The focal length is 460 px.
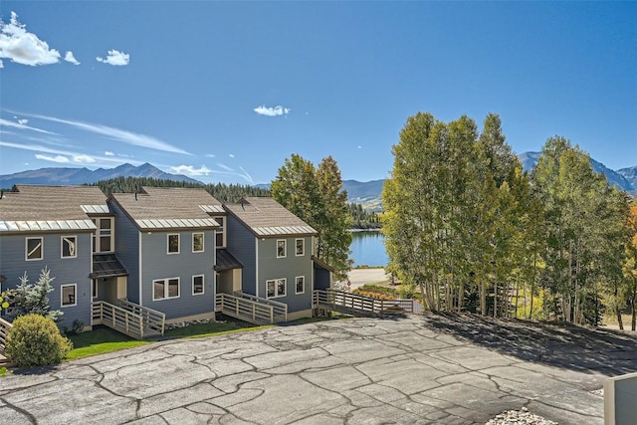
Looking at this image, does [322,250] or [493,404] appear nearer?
[493,404]

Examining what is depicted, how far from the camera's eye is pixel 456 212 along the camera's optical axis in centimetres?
2488

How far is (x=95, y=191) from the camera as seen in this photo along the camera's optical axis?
971 inches

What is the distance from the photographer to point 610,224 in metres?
24.5

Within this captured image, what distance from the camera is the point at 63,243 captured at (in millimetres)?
20062

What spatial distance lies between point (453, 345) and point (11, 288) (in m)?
17.9

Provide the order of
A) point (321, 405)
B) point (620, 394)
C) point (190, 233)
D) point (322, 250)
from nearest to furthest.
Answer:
1. point (620, 394)
2. point (321, 405)
3. point (190, 233)
4. point (322, 250)

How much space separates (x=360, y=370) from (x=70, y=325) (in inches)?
535

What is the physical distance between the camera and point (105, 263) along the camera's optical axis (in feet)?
73.4

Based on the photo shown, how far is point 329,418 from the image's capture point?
1038 centimetres

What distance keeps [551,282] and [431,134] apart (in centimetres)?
1076

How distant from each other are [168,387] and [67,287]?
1064 centimetres

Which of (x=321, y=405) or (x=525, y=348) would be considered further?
(x=525, y=348)

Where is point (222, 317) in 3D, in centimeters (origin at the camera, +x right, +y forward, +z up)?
(-533, 2555, -580)

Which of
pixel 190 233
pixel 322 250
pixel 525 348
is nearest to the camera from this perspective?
pixel 525 348

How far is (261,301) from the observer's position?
25.2 meters

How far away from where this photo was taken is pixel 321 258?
3506cm

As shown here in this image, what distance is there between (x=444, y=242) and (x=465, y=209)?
210cm

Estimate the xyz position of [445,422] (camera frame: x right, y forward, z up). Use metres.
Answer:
(2.83, 10.25, -4.68)

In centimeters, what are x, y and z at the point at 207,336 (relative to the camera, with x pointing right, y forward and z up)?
(-468, 1941, -525)

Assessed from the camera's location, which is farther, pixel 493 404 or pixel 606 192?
pixel 606 192

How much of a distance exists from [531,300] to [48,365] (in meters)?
25.7

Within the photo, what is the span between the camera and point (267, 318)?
79.5ft
